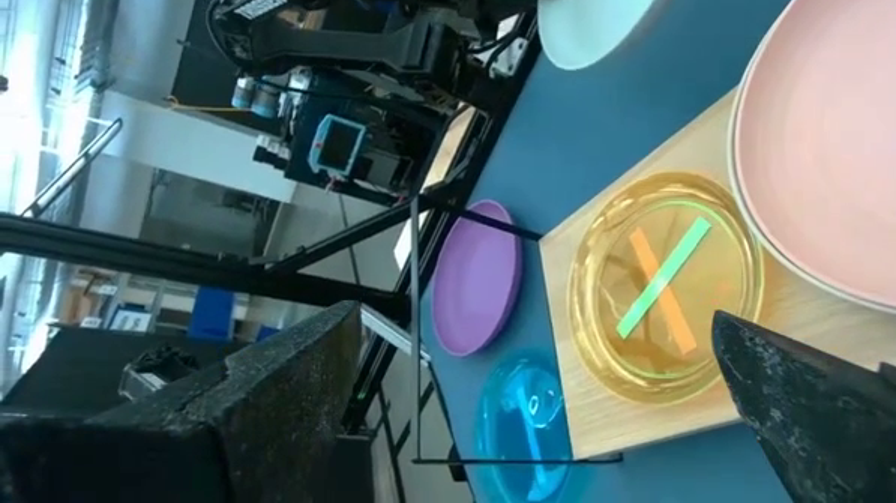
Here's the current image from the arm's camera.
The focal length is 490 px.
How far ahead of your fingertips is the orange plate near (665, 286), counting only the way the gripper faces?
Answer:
20.6 centimeters or so.
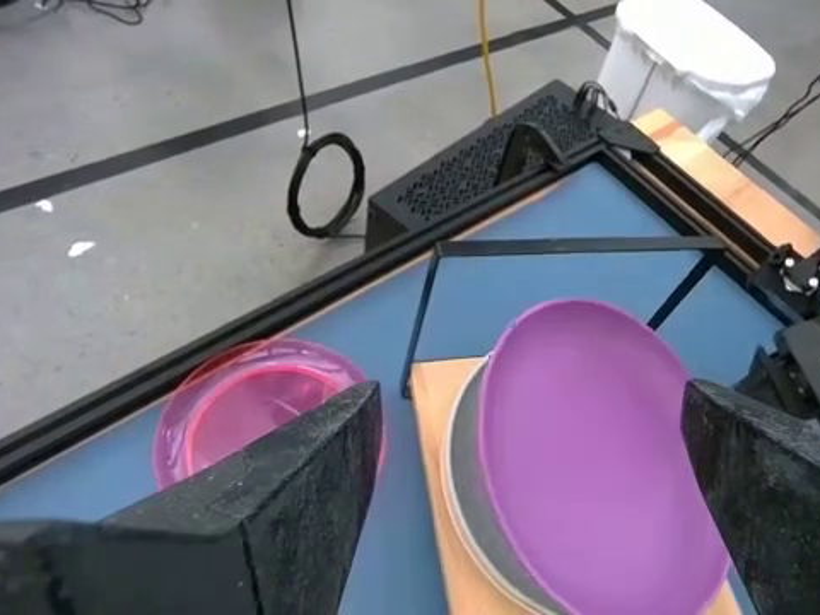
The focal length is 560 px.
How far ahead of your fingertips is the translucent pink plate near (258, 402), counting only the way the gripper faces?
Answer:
27.5 centimeters or so.
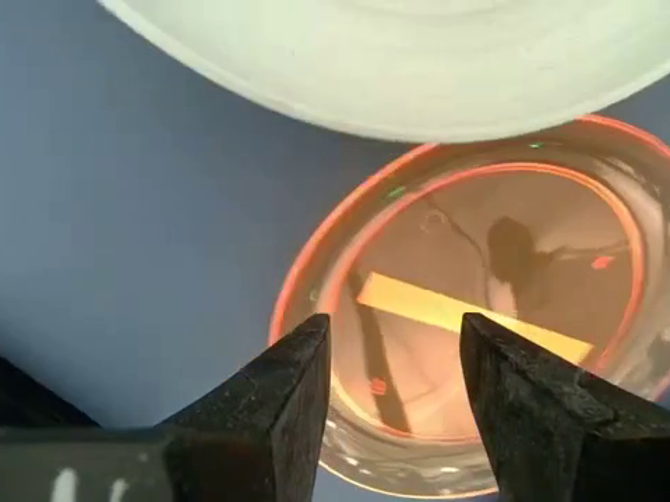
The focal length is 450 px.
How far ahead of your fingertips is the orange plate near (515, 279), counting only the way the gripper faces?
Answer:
5.1 centimeters or so.
